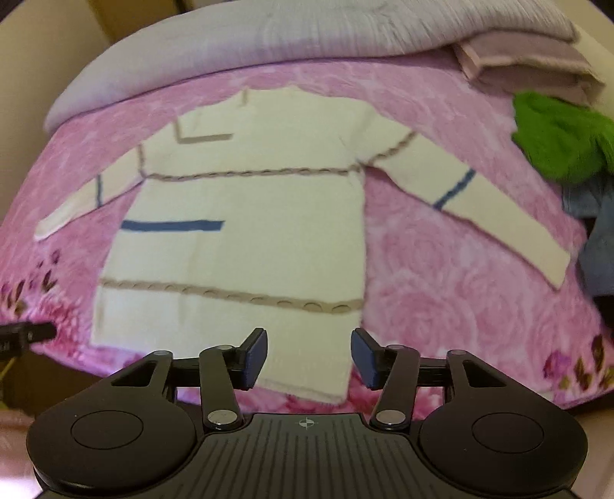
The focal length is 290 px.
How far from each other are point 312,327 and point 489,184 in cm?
40.0

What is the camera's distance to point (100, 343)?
384 millimetres

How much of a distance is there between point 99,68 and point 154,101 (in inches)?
17.46

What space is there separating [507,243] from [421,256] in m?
0.158

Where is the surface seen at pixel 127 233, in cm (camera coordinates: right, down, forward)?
(-33.7, -6.5, 46.3)

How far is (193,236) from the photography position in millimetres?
440

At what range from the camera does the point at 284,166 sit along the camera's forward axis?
48.2 centimetres

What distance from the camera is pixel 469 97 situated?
1.776ft

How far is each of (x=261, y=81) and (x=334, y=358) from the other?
68.7cm

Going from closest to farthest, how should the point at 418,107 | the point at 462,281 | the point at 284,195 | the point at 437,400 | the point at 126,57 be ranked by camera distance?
the point at 437,400 < the point at 462,281 < the point at 284,195 < the point at 418,107 < the point at 126,57

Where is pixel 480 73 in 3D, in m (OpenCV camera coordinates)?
(0.453, -0.508, 0.516)

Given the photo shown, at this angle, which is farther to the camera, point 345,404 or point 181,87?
point 181,87

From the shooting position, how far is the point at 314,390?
33.1cm

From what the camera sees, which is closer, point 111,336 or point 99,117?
point 111,336

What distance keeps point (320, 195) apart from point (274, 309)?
193 millimetres

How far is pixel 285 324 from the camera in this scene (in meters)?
0.364

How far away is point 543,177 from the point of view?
0.429 meters

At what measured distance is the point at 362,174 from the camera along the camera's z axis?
45.9cm

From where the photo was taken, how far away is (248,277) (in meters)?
0.396

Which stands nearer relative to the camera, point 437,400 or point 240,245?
point 437,400

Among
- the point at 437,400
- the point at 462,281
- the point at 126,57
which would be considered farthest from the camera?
the point at 126,57

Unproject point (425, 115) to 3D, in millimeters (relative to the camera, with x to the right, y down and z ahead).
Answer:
(258, -333, 523)

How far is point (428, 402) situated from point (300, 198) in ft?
1.149
